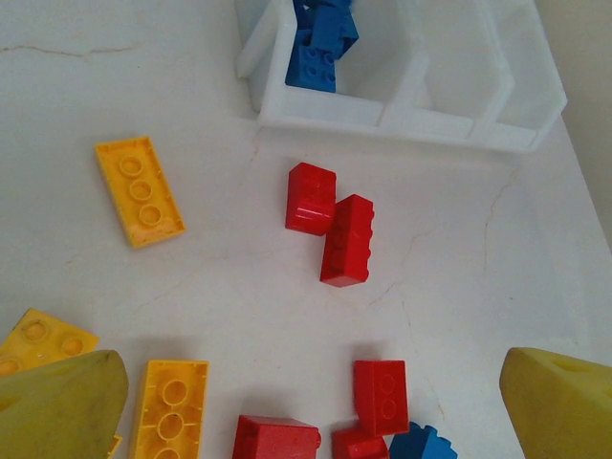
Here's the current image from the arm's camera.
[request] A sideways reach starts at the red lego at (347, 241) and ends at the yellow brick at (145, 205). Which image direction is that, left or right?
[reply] left
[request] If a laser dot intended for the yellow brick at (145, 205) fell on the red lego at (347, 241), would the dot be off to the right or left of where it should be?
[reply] right
